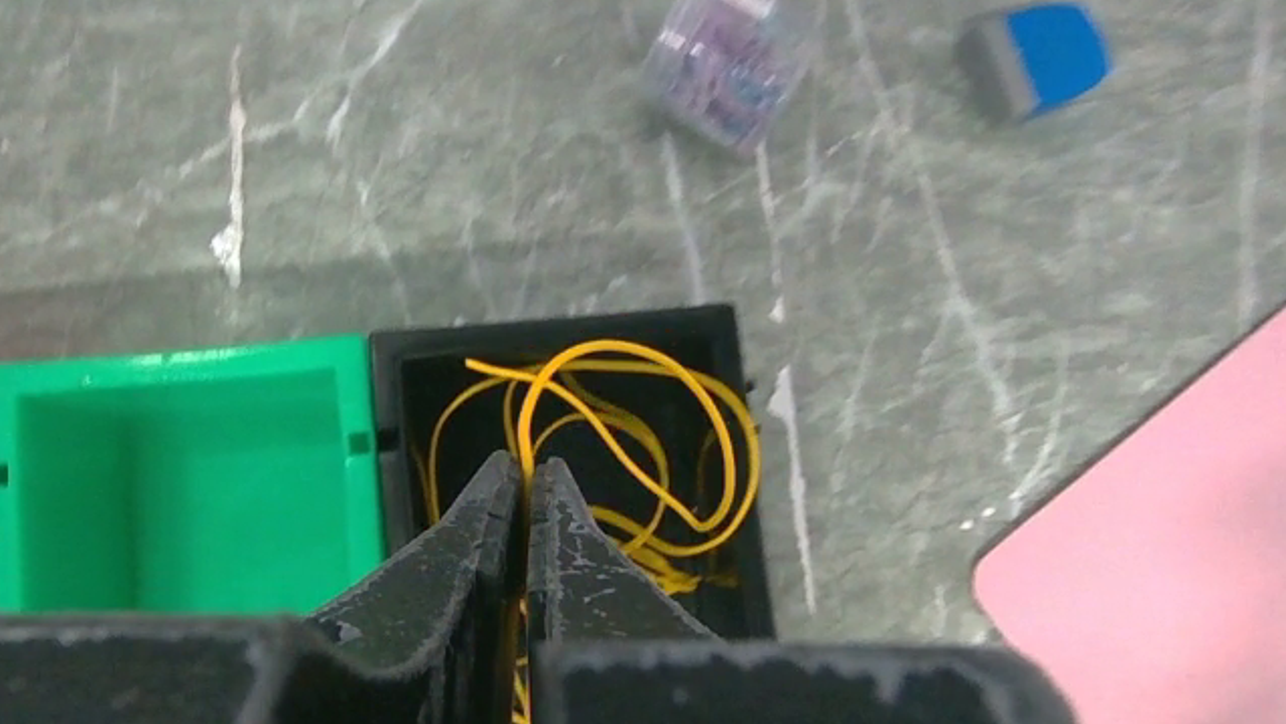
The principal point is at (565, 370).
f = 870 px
<question>I need the 3D location of the blue eraser in the camera's coordinate frame (x forward, y left, z up). What is it in millimetres?</question>
<answer>[363, -197, 134]</answer>
